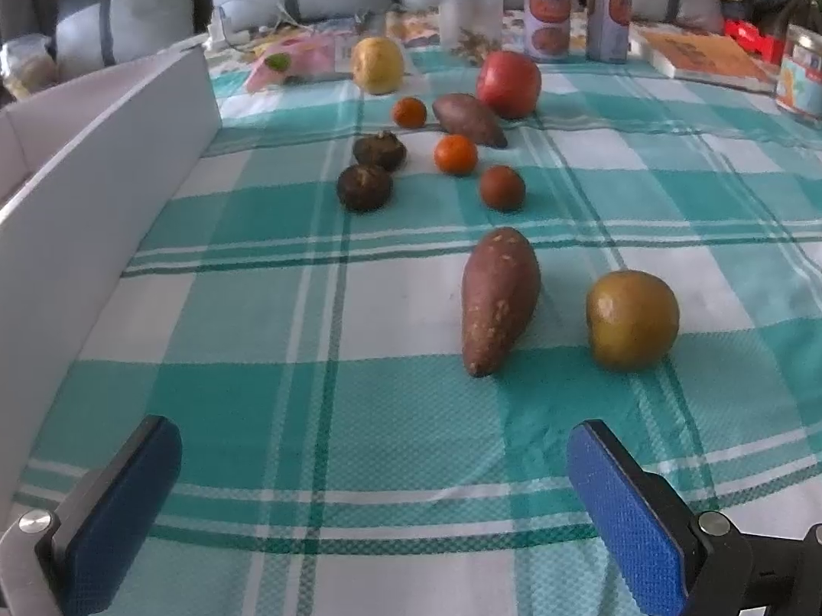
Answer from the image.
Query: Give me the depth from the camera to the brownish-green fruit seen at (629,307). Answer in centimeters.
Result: 18.4 centimeters
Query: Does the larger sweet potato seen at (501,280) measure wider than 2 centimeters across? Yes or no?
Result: Yes
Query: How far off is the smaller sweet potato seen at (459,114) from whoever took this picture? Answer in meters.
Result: 0.377 meters
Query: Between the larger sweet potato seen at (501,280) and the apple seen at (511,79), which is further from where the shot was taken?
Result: The apple
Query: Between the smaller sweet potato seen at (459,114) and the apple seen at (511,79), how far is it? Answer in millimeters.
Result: 64 millimeters
